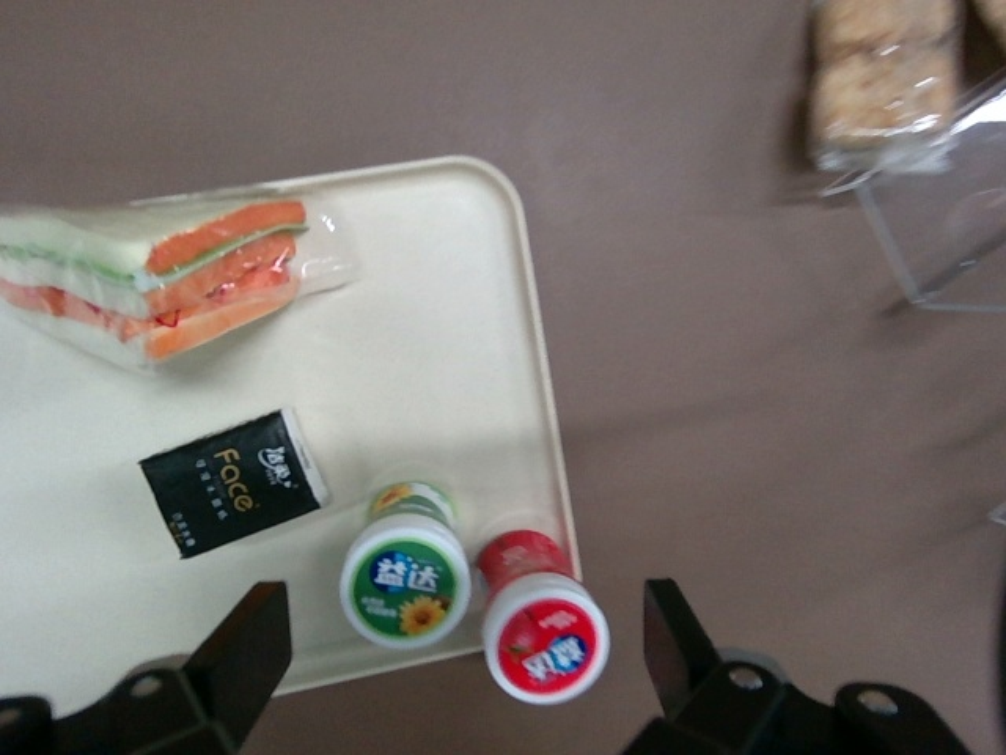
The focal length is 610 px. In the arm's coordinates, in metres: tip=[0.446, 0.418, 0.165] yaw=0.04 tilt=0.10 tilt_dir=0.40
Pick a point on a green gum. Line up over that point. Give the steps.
Green gum: at (406, 579)
Spot straight below the gripper: (463, 444)
Error right in the picture ≈ -0.026 m
Error up in the picture ≈ -0.039 m
Picture right, in the arm's axes = (cos(yaw), sin(yaw)) = (cos(0.04), sin(0.04)) = (0.999, 0.040)
Picture up, in the arm's axes = (-sin(yaw), cos(yaw)) = (-0.040, 0.999)
Move = error right · picture right + error up · picture up = -0.026 · (0.999, 0.040) + (-0.039) · (-0.040, 0.999) = (-0.024, -0.040) m
Target = tip + move = (0.446, 0.418) + (-0.024, -0.040) = (0.422, 0.378) m
Length of the move = √((-0.024)² + (-0.040)²) = 0.047 m
Lined up before the move (within 0.02 m)? 0.047 ≥ 0.02, so no
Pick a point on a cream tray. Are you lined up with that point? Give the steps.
Cream tray: at (472, 254)
Spot straight below the gripper: (463, 444)
Error right in the picture ≈ 0.008 m
Error up in the picture ≈ 0.105 m
Picture right, in the arm's axes = (cos(yaw), sin(yaw)) = (cos(0.04), sin(0.04)) = (0.999, 0.040)
Picture up, in the arm's axes = (-sin(yaw), cos(yaw)) = (-0.040, 0.999)
Move = error right · picture right + error up · picture up = 0.008 · (0.999, 0.040) + 0.105 · (-0.040, 0.999) = (0.004, 0.105) m
Target = tip + move = (0.446, 0.418) + (0.004, 0.105) = (0.450, 0.523) m
Length of the move = √(0.004² + 0.105²) = 0.105 m
Lined up (within 0.02 m)? 0.105 ≥ 0.02, so no
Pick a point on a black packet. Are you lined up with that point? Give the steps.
Black packet: at (234, 482)
Spot straight below the gripper: (463, 444)
Error right in the picture ≈ -0.112 m
Error up in the picture ≈ -0.008 m
Picture right, in the arm's axes = (cos(yaw), sin(yaw)) = (cos(0.04), sin(0.04)) = (0.999, 0.040)
Picture up, in the arm's axes = (-sin(yaw), cos(yaw)) = (-0.040, 0.999)
Move = error right · picture right + error up · picture up = -0.112 · (0.999, 0.040) + (-0.008) · (-0.040, 0.999) = (-0.112, -0.012) m
Target = tip + move = (0.446, 0.418) + (-0.112, -0.012) = (0.334, 0.406) m
Length of the move = √((-0.112)² + (-0.012)²) = 0.113 m
Lined up (within 0.02 m)? 0.113 ≥ 0.02, so no
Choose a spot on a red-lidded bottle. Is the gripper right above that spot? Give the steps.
Red-lidded bottle: at (544, 636)
Spot straight below the gripper: (463, 444)
Error right in the picture ≈ 0.032 m
Error up in the picture ≈ -0.070 m
Picture right, in the arm's axes = (cos(yaw), sin(yaw)) = (cos(0.04), sin(0.04)) = (0.999, 0.040)
Picture up, in the arm's axes = (-sin(yaw), cos(yaw)) = (-0.040, 0.999)
Move = error right · picture right + error up · picture up = 0.032 · (0.999, 0.040) + (-0.070) · (-0.040, 0.999) = (0.035, -0.069) m
Target = tip + move = (0.446, 0.418) + (0.035, -0.069) = (0.481, 0.349) m
Length of the move = √(0.035² + (-0.069)²) = 0.077 m
Lined up (within 0.02 m)? 0.077 ≥ 0.02, so no
